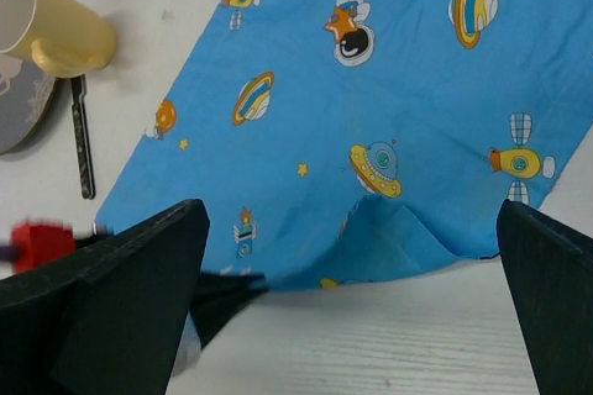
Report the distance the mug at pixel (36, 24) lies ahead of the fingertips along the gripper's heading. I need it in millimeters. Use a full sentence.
The forward offset of the mug at pixel (36, 24) from the gripper's fingertips along the gripper's pointing direction is 297mm.
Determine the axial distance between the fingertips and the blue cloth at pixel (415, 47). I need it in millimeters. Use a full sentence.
Looking down the gripper's axis, the fingertips are behind the blue cloth at pixel (415, 47) by 232mm.
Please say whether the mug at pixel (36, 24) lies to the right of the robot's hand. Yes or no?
No.
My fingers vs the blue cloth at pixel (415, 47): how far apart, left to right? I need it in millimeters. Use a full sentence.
The sideways correction needed to align the end effector with the blue cloth at pixel (415, 47) is 52mm to the right.
